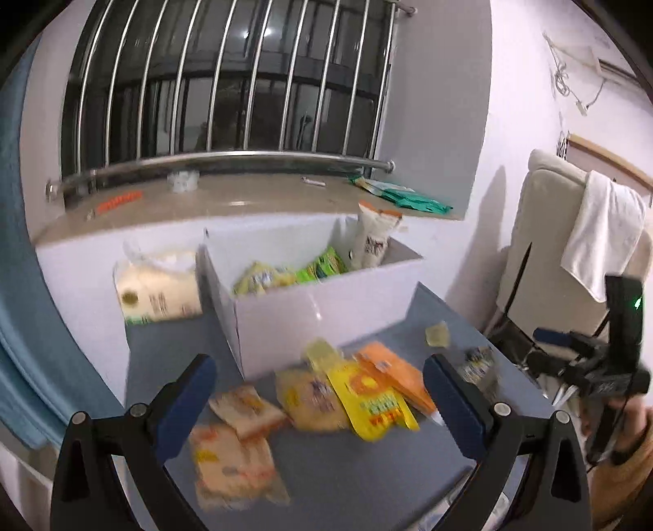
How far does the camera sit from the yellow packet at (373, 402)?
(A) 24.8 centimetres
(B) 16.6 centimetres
A

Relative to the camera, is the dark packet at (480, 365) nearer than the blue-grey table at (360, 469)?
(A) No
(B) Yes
A

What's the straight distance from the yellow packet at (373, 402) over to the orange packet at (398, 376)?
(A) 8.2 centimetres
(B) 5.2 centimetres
B

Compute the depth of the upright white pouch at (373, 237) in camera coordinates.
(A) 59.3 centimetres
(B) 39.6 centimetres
B

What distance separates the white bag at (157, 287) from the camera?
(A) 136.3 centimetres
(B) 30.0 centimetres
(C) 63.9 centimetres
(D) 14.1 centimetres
B

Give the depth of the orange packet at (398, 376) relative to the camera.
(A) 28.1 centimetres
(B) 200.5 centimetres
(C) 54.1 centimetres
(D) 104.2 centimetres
A

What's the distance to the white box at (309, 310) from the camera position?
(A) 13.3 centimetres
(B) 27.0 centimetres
B

